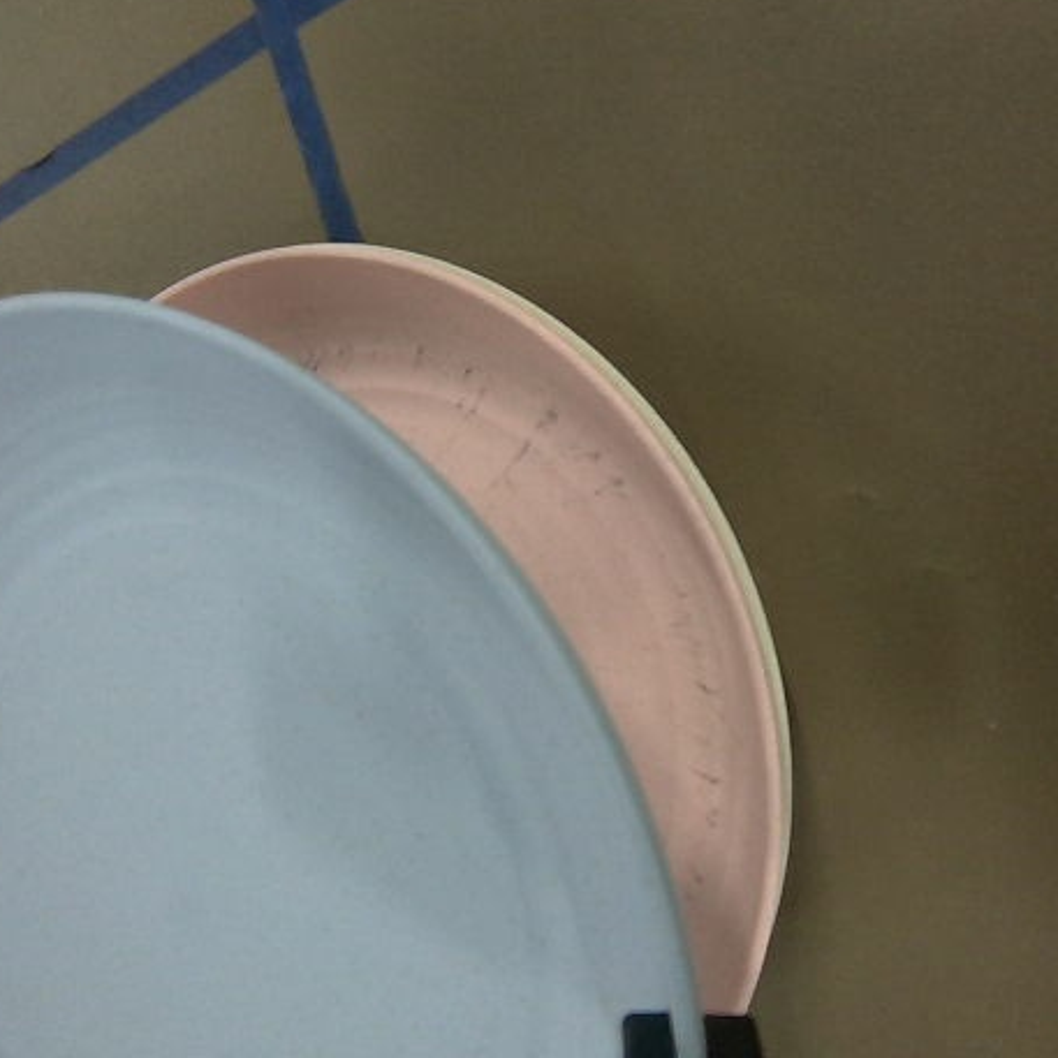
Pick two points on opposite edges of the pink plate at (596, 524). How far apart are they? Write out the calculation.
True size ≈ 16.3 cm
Opposite edges: (320, 245), (788, 849)
Size in pixels = √((788 - 320)² + (849 - 245)²) = 764 px
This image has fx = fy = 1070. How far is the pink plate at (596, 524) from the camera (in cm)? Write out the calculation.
Depth = focal length · true size / size in pixels = 1070 · 16.3 / 764 = 22.8 cm
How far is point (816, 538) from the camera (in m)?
0.234
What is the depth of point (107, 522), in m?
0.188
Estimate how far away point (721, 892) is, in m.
0.224
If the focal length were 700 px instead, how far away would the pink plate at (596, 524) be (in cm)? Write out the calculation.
Depth = focal length · true size / size in pixels = 700 · 16.3 / 764 = 14.9 cm
